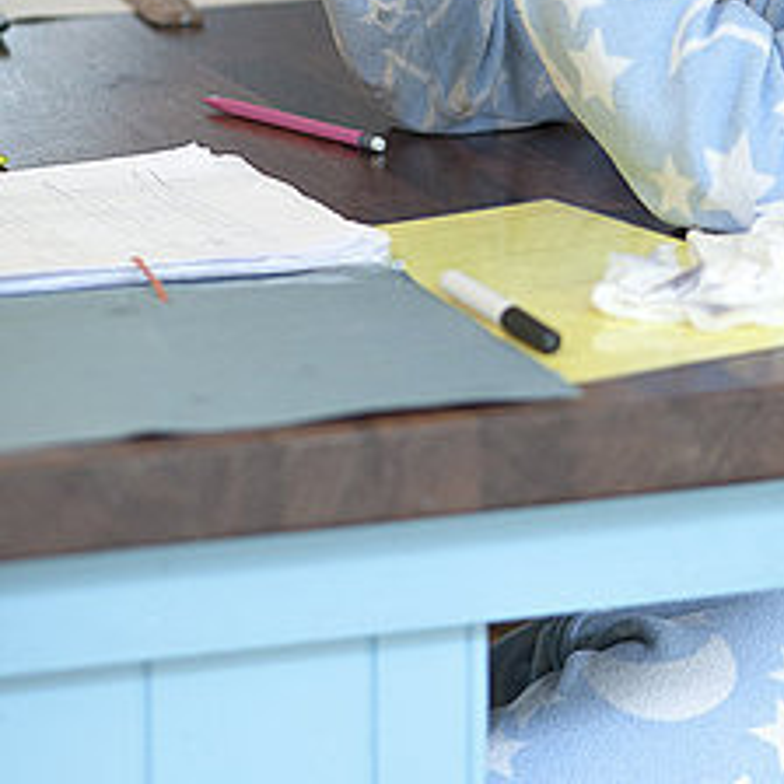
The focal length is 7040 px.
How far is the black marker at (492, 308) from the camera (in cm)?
377.0
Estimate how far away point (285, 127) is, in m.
4.337
